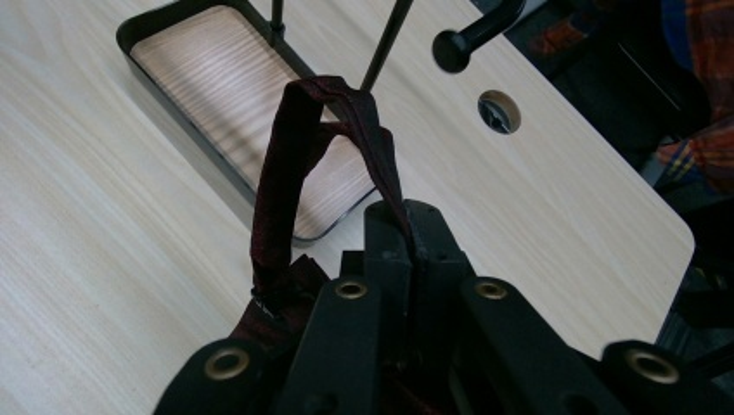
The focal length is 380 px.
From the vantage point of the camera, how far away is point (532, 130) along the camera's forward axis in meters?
0.38

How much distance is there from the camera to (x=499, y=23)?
0.13 m

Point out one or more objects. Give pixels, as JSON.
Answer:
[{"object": "dark red strap", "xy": [298, 165]}]

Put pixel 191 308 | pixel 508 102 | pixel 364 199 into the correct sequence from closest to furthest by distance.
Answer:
pixel 191 308 → pixel 364 199 → pixel 508 102

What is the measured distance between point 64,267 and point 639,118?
5.780 feet

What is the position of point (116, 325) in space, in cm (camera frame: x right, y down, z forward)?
(-15.2, 7.3, 22.8)

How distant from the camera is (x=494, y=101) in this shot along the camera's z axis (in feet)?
1.31

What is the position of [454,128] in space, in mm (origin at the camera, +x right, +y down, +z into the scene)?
(82, -73, 352)

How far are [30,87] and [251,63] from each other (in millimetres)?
148

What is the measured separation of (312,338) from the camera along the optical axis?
0.06m

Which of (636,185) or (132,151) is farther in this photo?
(636,185)

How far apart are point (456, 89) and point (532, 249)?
169 mm

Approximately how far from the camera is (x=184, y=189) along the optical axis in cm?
26.5

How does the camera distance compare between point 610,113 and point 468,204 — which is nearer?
point 468,204

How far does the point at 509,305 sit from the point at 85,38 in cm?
34.2

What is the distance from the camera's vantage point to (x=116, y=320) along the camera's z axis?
0.23 metres

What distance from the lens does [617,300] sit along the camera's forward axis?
346mm

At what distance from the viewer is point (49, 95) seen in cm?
25.6
